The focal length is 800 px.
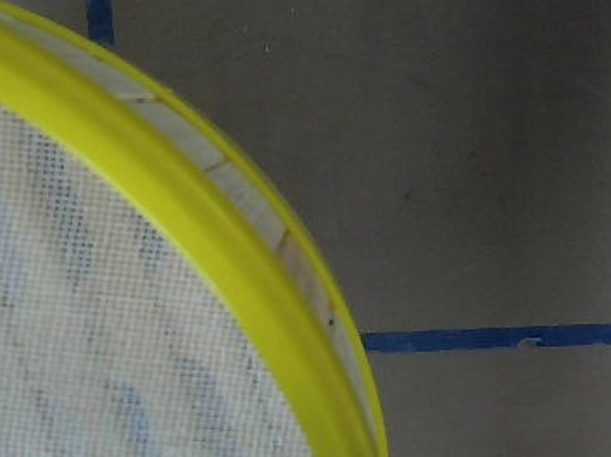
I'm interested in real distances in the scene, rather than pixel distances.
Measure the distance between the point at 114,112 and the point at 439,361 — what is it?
10.70 inches

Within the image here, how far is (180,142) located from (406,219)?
23.3 cm

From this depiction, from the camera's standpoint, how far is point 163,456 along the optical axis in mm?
165

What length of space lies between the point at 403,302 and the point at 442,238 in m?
0.033

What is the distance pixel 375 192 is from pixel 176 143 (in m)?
0.229

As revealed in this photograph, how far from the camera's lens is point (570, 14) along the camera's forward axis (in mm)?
327

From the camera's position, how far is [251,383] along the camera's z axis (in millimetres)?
154

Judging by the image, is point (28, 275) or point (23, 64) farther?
point (28, 275)

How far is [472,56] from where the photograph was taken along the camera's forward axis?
0.329 metres

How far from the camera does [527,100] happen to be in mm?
334

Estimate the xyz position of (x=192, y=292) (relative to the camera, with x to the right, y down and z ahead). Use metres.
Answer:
(-0.021, 0.012, 0.152)

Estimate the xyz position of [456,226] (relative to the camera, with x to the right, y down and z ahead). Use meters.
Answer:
(0.065, -0.001, 0.345)

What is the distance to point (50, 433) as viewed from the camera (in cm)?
16.9

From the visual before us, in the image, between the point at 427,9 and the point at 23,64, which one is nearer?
the point at 23,64

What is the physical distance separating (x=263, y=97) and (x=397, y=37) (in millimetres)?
60

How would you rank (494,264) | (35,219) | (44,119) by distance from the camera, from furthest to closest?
(494,264)
(35,219)
(44,119)

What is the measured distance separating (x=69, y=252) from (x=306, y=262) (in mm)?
50

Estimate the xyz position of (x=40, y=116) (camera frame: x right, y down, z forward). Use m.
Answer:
(-0.036, -0.015, 0.109)

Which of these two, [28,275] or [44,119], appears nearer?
[44,119]

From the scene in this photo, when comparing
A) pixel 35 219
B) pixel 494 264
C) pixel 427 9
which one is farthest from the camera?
pixel 494 264

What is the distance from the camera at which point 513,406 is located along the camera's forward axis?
36.4cm

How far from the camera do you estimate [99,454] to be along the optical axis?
6.61 inches

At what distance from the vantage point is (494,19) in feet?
1.071
